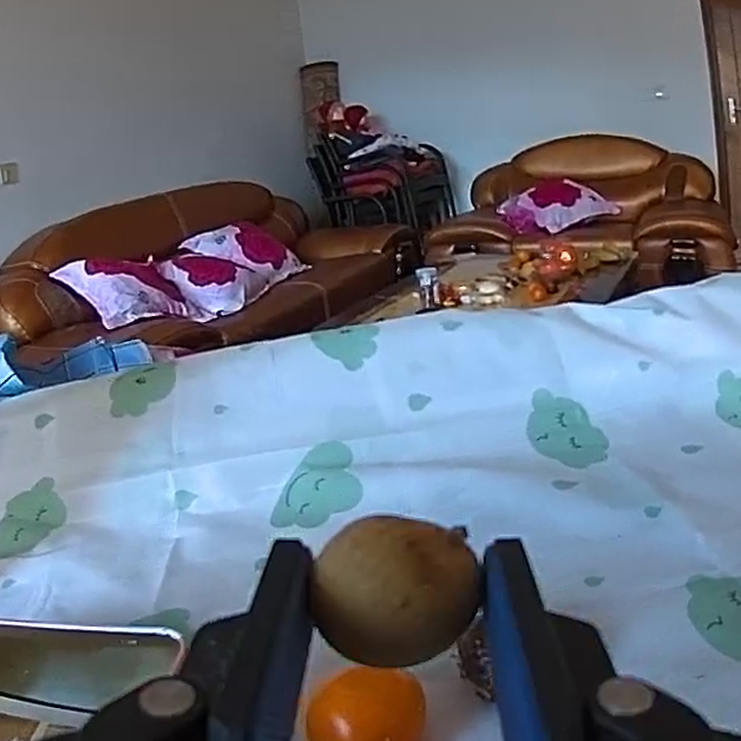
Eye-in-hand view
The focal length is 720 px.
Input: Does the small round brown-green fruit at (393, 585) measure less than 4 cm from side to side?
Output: Yes.
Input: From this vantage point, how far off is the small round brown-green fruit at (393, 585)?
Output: 10.4 cm.
